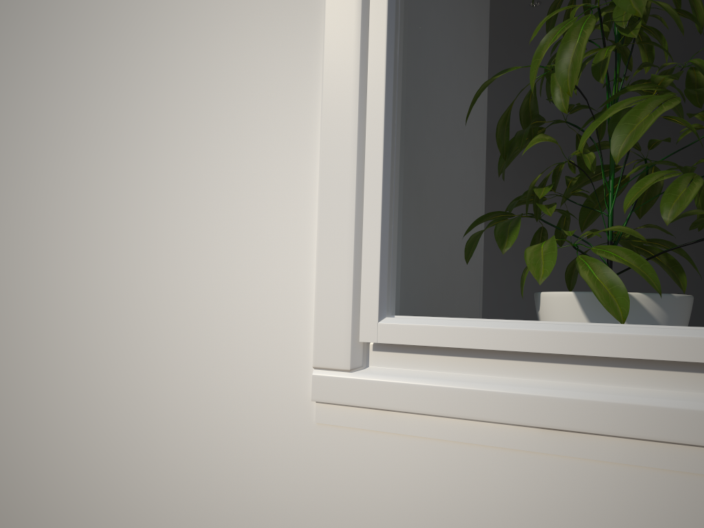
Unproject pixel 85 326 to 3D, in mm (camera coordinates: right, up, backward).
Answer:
(-323, -47, -738)

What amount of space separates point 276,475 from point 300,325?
15cm

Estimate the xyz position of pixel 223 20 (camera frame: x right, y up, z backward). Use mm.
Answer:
(-140, 289, -660)

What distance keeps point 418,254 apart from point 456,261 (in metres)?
0.19

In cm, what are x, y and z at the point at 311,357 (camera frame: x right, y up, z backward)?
(-4, -7, -59)

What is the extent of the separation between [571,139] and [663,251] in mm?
5135

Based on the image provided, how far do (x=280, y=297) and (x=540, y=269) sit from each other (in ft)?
0.82

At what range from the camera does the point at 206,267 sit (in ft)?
2.15

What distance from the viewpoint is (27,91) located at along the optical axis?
2.65ft

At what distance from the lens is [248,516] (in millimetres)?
618

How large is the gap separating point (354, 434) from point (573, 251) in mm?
5090

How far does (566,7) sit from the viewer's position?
610 millimetres

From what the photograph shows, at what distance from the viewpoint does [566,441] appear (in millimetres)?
480

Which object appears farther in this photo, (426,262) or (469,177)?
(469,177)

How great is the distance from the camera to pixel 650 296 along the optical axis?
1.88 ft

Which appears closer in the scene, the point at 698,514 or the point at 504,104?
the point at 698,514

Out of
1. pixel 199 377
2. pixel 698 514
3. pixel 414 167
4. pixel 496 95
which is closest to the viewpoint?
pixel 698 514

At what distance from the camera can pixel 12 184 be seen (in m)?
0.81

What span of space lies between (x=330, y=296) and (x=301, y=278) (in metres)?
0.04

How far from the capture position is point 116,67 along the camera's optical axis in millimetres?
733

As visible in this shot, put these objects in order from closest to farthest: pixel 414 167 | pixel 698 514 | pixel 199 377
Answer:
1. pixel 698 514
2. pixel 199 377
3. pixel 414 167

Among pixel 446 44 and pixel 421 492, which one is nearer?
pixel 421 492

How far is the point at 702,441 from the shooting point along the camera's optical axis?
1.43 ft
